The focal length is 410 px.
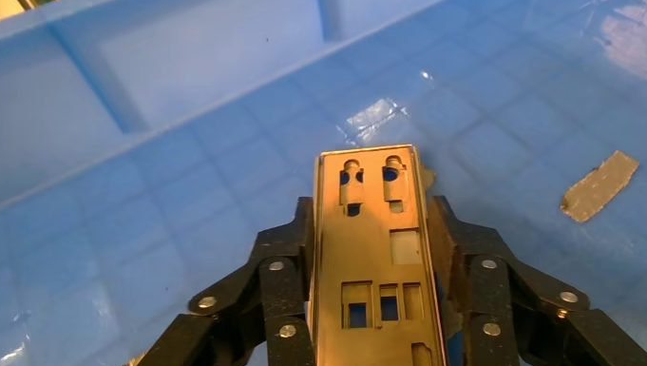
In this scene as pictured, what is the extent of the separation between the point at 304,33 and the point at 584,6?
173 millimetres

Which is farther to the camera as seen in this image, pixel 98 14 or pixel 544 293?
pixel 98 14

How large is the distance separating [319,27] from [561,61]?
13.2cm

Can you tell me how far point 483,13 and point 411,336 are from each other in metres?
0.21

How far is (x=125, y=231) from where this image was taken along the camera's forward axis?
0.591ft

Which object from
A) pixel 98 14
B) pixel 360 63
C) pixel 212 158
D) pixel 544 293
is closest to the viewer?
pixel 544 293

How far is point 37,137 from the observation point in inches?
7.28

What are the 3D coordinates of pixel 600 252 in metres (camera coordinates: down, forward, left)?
(0.026, 0.150, -0.105)

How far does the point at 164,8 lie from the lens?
181 mm

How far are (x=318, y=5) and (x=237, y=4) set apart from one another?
1.77 inches

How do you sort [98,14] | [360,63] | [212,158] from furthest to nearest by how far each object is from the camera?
[360,63] → [212,158] → [98,14]

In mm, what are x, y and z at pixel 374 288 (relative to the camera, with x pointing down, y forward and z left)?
(38, 147, -19)

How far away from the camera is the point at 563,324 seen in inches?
3.64

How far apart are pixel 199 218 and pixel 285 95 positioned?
8.2 cm

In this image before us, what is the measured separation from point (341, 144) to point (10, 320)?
0.496 feet

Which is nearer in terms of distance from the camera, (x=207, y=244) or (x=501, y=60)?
(x=207, y=244)

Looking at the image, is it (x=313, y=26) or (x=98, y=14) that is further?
(x=313, y=26)

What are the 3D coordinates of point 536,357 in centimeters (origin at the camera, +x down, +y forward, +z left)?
(4.7, 10.5, -5.7)

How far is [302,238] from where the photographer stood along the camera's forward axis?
0.13 meters

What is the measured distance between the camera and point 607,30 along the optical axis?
0.758ft

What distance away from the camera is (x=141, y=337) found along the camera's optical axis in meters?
0.15

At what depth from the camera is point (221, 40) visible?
203mm

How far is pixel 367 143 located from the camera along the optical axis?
197 millimetres
